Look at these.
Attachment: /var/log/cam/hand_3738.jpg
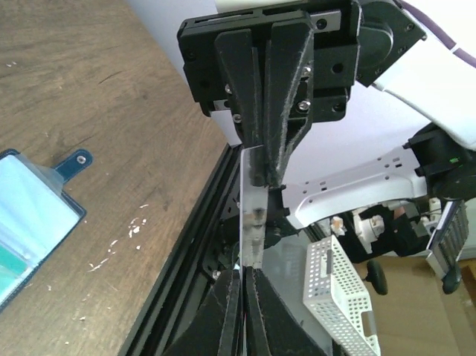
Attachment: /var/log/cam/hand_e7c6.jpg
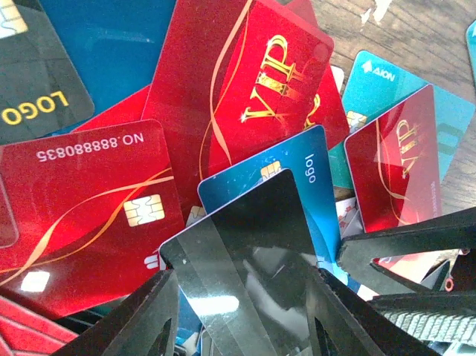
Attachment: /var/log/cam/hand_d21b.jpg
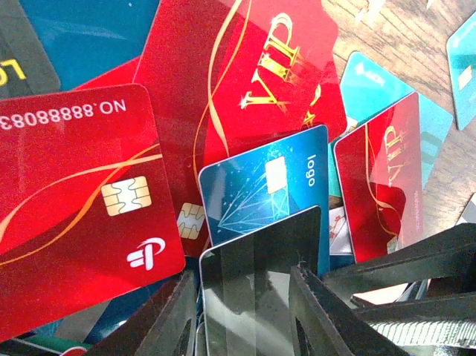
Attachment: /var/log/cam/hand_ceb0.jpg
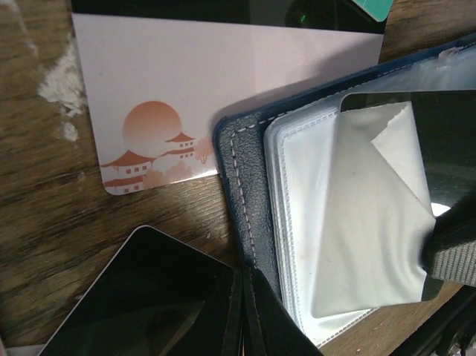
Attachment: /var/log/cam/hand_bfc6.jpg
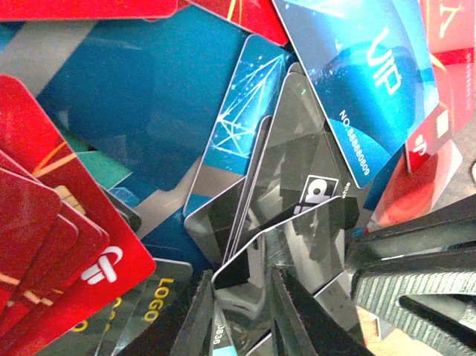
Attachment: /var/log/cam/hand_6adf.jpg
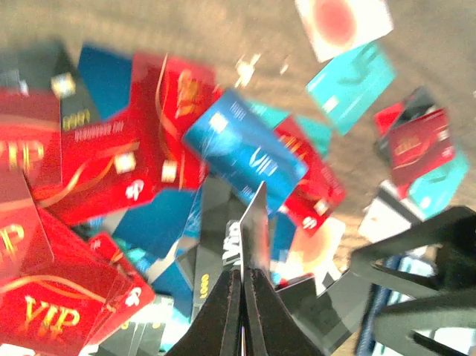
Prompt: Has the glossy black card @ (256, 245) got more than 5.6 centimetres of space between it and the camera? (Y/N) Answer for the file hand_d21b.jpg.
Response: Y.

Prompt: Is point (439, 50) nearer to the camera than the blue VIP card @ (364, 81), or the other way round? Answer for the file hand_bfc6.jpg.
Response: The blue VIP card @ (364, 81).

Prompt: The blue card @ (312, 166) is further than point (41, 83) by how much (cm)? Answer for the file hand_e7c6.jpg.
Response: ~4.0 centimetres.

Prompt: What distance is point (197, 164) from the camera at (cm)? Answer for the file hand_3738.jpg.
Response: ~58.1 centimetres.

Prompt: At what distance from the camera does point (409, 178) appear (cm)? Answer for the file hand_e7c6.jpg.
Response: ~14.1 centimetres.

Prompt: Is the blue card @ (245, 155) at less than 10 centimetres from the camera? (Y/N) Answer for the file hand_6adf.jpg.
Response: N.

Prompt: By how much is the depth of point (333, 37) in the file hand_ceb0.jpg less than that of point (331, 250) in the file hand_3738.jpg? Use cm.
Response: 68.0 centimetres.

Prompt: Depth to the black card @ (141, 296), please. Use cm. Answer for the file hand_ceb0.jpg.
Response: ~7.7 centimetres.

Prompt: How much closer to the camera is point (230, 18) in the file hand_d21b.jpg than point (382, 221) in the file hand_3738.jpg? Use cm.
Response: 133.4 centimetres.

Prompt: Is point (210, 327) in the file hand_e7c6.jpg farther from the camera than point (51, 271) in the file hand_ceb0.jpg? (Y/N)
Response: Y.

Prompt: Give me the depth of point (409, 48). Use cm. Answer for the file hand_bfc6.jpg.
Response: ~10.0 centimetres.

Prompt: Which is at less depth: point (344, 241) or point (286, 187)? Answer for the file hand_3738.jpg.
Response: Point (286, 187).

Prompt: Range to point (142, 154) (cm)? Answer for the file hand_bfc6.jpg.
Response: ~7.3 centimetres.

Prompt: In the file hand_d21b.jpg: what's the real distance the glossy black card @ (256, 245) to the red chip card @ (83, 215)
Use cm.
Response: ~5.2 centimetres.

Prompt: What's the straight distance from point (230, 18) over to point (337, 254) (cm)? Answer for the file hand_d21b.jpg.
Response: ~10.4 centimetres.

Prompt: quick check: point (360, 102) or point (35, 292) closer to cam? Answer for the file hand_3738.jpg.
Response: Point (35, 292).

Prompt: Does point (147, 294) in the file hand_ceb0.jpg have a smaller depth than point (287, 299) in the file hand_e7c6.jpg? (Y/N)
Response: Y.

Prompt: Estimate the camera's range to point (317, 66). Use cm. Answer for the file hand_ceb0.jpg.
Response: ~8.1 centimetres.

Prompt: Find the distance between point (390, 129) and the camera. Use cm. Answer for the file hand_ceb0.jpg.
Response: ~8.1 centimetres.

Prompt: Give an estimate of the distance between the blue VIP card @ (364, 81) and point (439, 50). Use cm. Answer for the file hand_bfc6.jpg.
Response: ~5.0 centimetres.

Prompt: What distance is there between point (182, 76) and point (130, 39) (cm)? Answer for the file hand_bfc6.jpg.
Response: ~1.4 centimetres.

